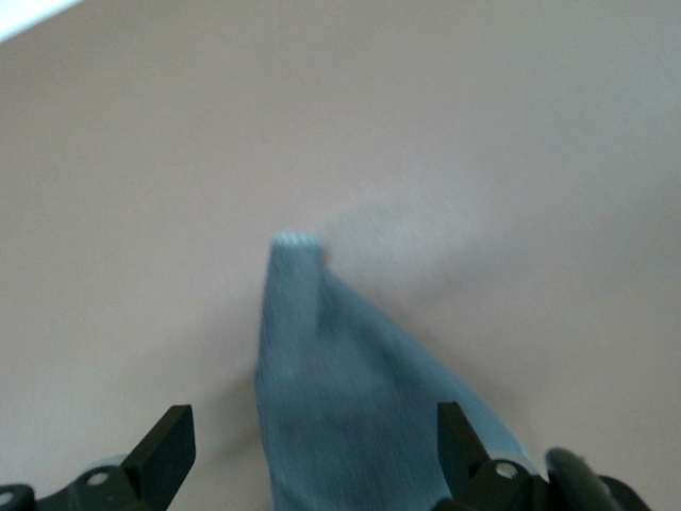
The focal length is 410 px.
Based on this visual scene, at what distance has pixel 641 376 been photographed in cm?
24.9

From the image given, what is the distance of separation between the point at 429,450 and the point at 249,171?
201 millimetres

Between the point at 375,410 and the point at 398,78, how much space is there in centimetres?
21.0

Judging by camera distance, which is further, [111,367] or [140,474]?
[111,367]

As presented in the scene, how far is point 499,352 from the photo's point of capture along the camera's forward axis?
252 mm

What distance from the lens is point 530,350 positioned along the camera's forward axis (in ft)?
0.826

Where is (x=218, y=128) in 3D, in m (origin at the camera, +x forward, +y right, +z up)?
(0.270, -0.082, 0.085)

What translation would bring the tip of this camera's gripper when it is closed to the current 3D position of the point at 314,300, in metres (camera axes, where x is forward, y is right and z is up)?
(0.086, -0.007, 0.033)

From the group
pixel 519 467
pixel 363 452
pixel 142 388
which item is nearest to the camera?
pixel 519 467

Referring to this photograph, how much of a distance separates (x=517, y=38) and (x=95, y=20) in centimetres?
28.5

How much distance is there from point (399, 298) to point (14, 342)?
246 mm

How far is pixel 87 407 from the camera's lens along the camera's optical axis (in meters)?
0.256

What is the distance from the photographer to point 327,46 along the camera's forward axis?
0.894 ft

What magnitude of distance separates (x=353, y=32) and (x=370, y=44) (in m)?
0.014

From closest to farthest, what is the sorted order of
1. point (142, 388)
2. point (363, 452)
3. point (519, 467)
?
point (519, 467), point (363, 452), point (142, 388)

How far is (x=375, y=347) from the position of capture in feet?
0.810

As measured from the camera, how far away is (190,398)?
0.836ft

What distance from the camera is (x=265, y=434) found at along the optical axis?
0.798 ft

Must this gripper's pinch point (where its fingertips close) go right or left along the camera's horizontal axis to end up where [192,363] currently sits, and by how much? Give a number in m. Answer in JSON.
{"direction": "left", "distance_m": 0.084}

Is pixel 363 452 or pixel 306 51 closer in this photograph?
pixel 363 452

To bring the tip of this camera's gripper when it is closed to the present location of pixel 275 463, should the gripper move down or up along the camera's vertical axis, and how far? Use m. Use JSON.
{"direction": "down", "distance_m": 0.060}

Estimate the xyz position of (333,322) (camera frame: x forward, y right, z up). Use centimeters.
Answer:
(25.0, -0.6, -3.9)

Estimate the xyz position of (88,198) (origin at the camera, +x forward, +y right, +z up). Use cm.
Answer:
(26.9, -16.7, 3.9)

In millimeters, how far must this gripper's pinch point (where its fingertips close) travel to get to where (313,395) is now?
83

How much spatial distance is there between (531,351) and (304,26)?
257 mm

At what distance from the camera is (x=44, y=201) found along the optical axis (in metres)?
0.269

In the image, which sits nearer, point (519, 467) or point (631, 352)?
point (519, 467)
